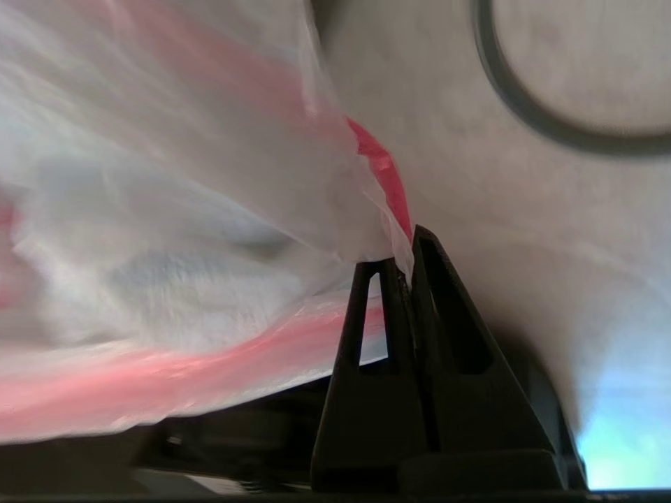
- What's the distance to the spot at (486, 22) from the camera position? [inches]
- Approximately 11.8 in.
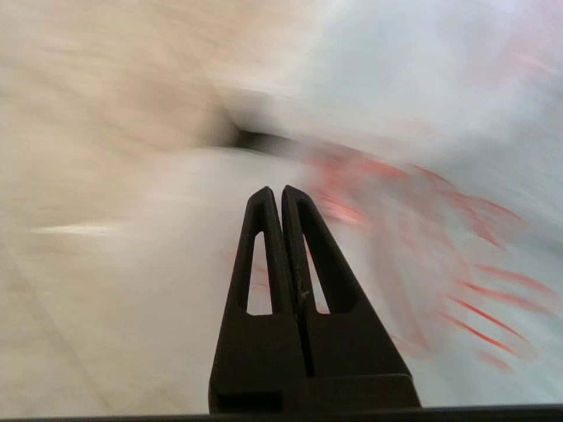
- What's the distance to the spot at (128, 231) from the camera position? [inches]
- Approximately 17.0 in.
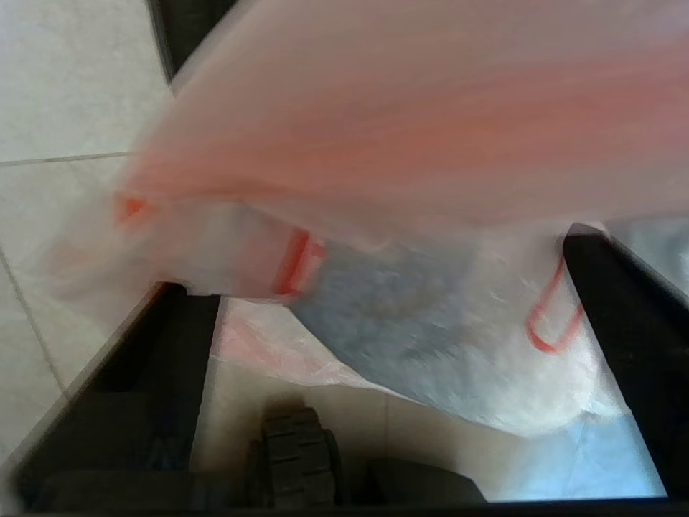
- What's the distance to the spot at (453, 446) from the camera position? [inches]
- Approximately 23.6 in.
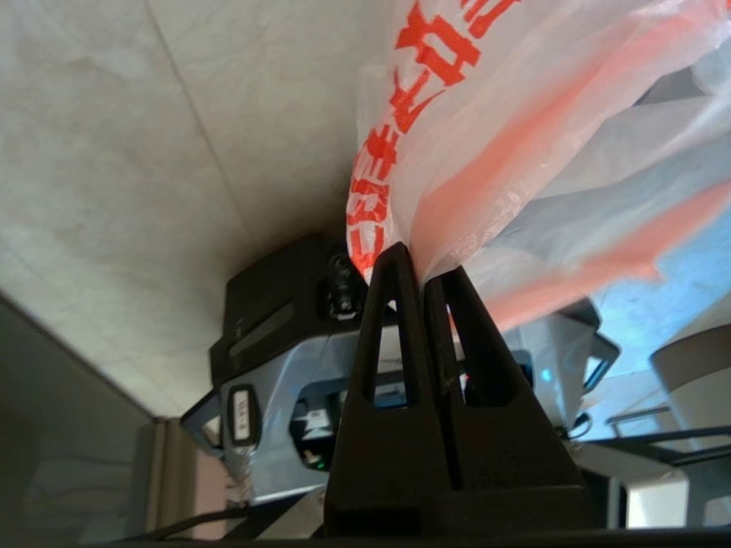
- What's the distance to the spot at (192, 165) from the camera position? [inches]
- Approximately 23.3 in.
